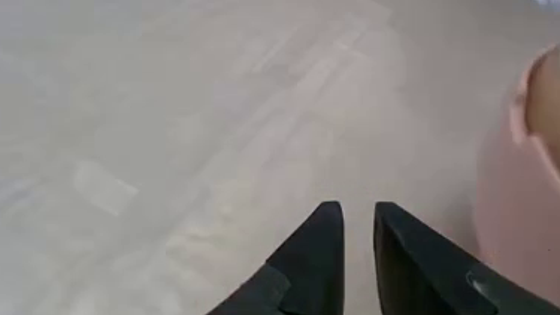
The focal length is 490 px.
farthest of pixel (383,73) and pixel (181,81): pixel (383,73)
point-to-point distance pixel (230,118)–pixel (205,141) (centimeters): 2.3
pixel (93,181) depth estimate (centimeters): 21.4
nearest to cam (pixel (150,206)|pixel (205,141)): pixel (150,206)
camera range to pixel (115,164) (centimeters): 22.2
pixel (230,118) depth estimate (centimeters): 26.1
